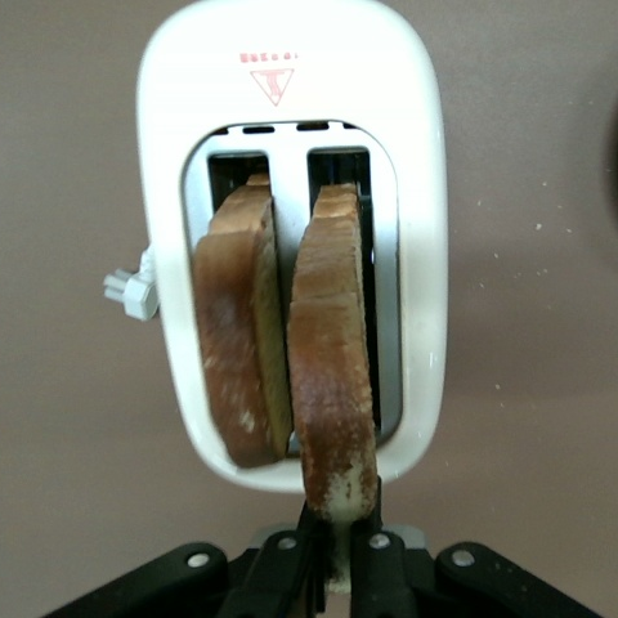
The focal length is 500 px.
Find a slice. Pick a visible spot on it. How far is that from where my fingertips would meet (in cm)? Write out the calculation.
Where the fingertips would meet: pixel (345, 503), depth ≈ 16.4 cm
Slice: pixel (236, 263), depth ≈ 16.4 cm
Ahead = object depth - fingertip depth = 16.4 - 16.4 = 0.0 cm
Right of the fingertips ≈ -3.6 cm
Down from the fingertips ≈ -7.9 cm
Distance = √(ahead² + right² + down²) = √(0.0² + (-3.6)² + (-7.9)²) = 8.7 cm
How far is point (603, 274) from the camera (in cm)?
37.1
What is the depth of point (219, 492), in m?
0.43
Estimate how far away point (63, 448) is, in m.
0.42
